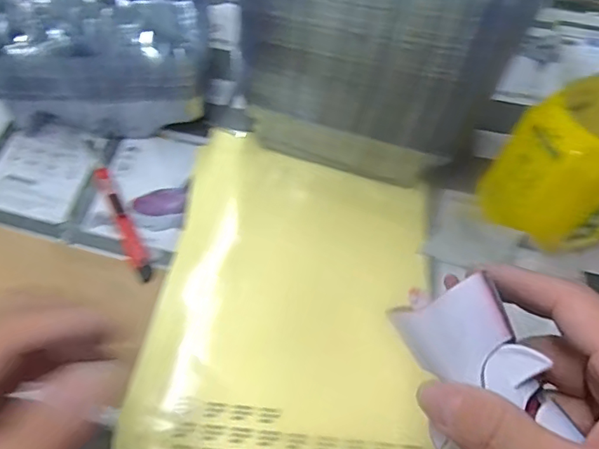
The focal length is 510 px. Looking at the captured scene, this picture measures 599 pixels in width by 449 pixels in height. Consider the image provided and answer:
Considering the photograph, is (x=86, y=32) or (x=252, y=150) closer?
(x=86, y=32)

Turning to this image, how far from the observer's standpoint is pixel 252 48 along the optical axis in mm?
399

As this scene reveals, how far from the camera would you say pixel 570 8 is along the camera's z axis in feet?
2.161

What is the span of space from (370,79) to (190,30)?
0.218m

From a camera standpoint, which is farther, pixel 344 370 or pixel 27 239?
pixel 344 370

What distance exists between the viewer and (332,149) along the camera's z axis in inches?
18.72

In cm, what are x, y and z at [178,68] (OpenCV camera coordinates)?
(-10.6, -13.7, 42.2)

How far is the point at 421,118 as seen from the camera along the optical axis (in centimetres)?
40.6

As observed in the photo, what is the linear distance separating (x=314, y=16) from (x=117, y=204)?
0.236m

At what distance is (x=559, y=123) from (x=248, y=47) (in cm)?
23.0

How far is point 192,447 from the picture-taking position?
1.190ft

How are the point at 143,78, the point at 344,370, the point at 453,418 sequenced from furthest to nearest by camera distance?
the point at 344,370 → the point at 143,78 → the point at 453,418

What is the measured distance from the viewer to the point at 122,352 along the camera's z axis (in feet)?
1.267

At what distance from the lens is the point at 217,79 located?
0.507 metres

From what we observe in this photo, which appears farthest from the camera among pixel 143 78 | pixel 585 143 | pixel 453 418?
pixel 143 78

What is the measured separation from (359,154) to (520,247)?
14.8 centimetres

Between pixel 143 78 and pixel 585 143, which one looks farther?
pixel 143 78

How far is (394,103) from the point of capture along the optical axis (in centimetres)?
40.4

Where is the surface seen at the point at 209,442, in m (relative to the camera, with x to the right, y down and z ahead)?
(-0.066, 0.153, 0.365)

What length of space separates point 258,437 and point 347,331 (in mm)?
132

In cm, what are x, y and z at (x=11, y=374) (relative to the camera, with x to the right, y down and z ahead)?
(-11.6, 6.0, 19.4)

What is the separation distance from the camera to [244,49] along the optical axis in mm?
402

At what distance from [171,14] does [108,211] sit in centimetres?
21.7
